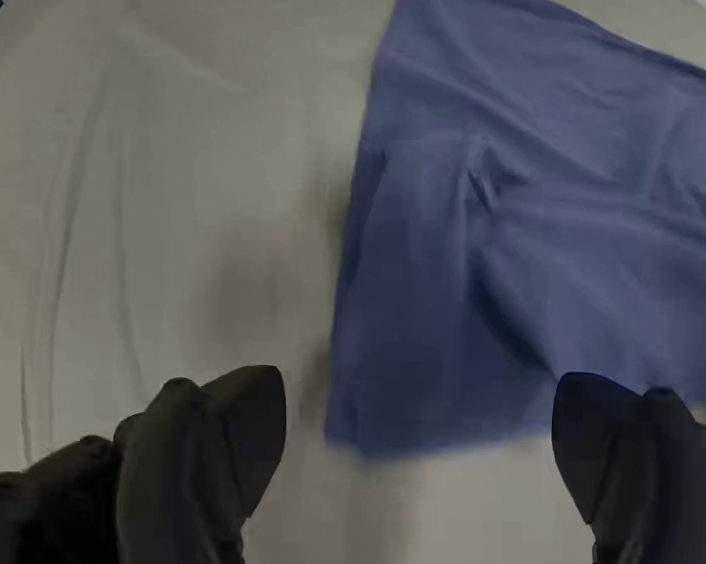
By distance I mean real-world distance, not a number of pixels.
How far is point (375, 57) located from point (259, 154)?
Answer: 103mm
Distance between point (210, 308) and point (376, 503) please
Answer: 107mm
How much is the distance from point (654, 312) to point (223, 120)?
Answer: 271mm
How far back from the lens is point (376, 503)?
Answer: 132mm
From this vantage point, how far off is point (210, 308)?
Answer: 152mm
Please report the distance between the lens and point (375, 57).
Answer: 197mm
